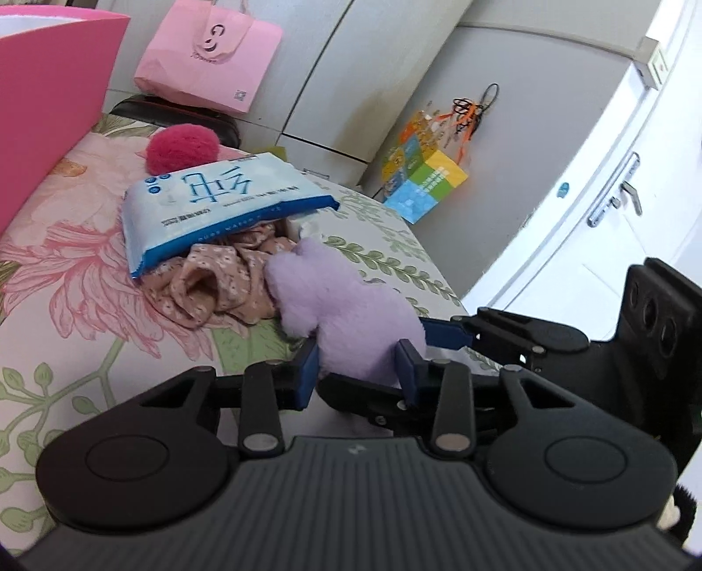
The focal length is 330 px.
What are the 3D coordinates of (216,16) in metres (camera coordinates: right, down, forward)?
(-0.338, -0.624, 0.568)

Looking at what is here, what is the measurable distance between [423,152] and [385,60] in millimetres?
416

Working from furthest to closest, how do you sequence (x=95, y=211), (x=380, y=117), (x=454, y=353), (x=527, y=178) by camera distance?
1. (x=380, y=117)
2. (x=527, y=178)
3. (x=454, y=353)
4. (x=95, y=211)

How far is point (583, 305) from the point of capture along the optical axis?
825 millimetres

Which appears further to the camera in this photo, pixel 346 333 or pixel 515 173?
pixel 515 173

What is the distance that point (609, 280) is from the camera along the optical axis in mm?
782

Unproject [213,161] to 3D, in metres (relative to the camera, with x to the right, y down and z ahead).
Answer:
(-0.112, -0.086, 0.232)

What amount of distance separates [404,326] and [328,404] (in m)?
0.06

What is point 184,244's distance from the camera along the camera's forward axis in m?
0.14

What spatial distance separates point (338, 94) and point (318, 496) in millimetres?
1043

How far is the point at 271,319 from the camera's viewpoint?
7.05 inches

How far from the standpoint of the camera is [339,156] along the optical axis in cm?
107.0

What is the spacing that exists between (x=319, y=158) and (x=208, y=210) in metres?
0.96

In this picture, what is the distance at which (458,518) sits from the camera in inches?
1.51

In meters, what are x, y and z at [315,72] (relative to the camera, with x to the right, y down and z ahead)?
(-0.114, -0.583, 0.832)

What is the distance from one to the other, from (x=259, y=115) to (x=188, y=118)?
0.899 feet

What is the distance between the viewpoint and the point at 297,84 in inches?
33.17

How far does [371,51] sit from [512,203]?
2.073 feet

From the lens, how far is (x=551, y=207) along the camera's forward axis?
56.4 centimetres

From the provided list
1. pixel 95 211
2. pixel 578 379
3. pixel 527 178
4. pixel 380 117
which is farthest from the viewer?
pixel 380 117

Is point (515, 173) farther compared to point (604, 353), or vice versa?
point (515, 173)

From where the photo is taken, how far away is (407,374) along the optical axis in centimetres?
11.8

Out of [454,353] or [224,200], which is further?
[454,353]
